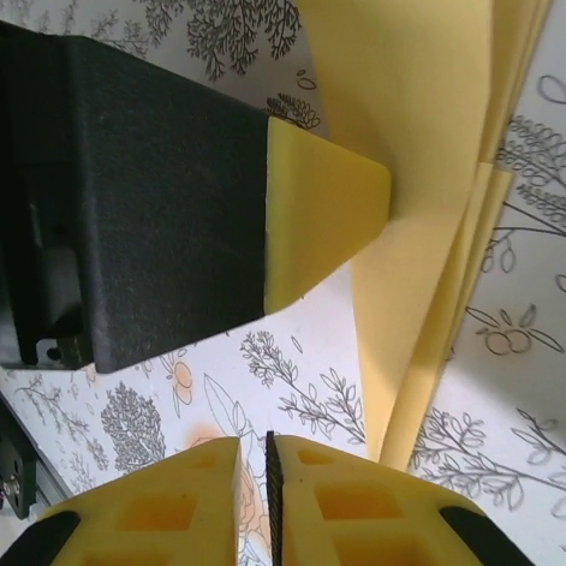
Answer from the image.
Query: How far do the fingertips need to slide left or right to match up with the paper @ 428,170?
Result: Right 3.8 centimeters.
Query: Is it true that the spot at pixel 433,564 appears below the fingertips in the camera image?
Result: Yes.
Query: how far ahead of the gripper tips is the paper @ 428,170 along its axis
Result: 3.3 centimeters.
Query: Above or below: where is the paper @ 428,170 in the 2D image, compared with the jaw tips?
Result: Above.
